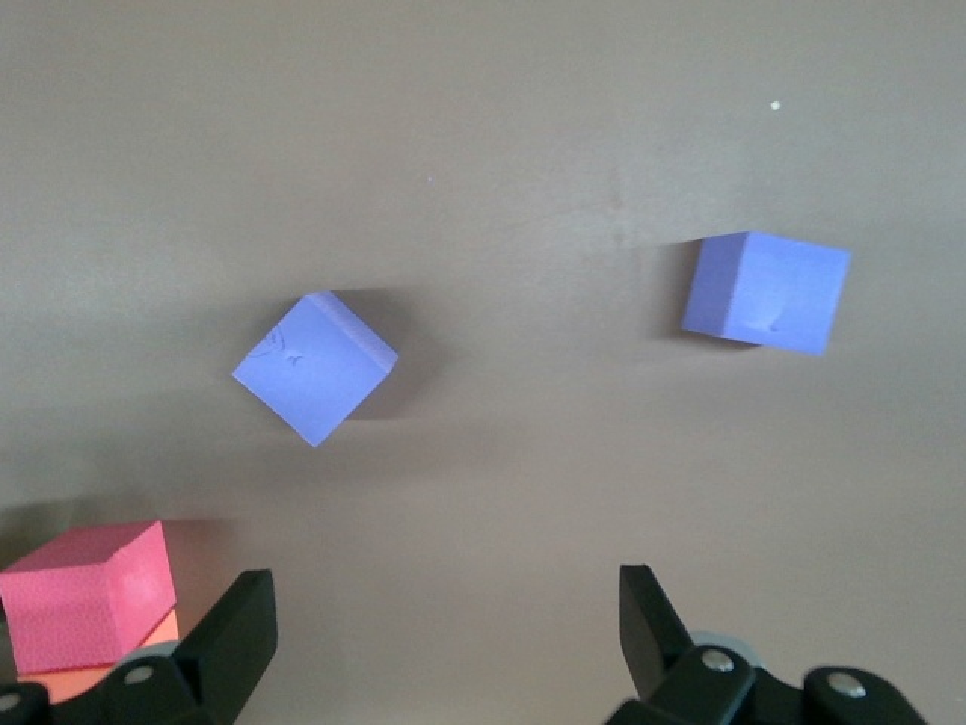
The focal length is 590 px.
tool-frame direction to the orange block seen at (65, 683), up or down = down
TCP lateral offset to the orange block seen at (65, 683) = 23cm to the left
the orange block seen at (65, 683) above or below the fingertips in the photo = below
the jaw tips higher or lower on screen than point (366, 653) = higher
